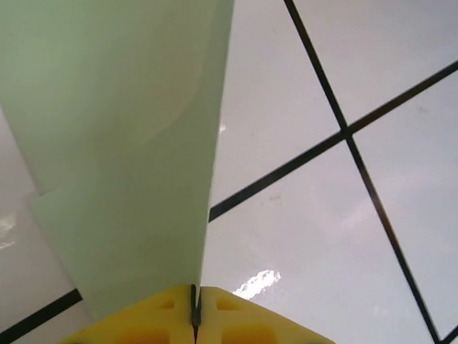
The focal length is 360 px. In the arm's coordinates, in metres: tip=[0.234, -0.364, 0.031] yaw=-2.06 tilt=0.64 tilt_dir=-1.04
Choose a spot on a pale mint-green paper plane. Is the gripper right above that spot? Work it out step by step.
Pale mint-green paper plane: at (119, 116)
Where the gripper would land: (169, 285)
Error right in the picture ≈ -0.016 m
Error up in the picture ≈ 0.054 m
Picture right, in the arm's axes = (cos(yaw), sin(yaw)) = (cos(-2.06), sin(-2.06)) = (-0.470, -0.883)
Picture up, in the arm's axes = (-sin(yaw), cos(yaw)) = (0.883, -0.470)
Move = error right * picture right + error up * picture up = -0.016 * (-0.470, -0.883) + 0.054 * (0.883, -0.470) = (0.055, -0.011) m
New position = tip + move = (0.234, -0.364) + (0.055, -0.011) = (0.289, -0.375) m
Distance to move = sqrt(0.055^2 + (-0.011)^2) = 0.056 m
Lined up (within 0.02 m)? 0.056 >= 0.02, so no
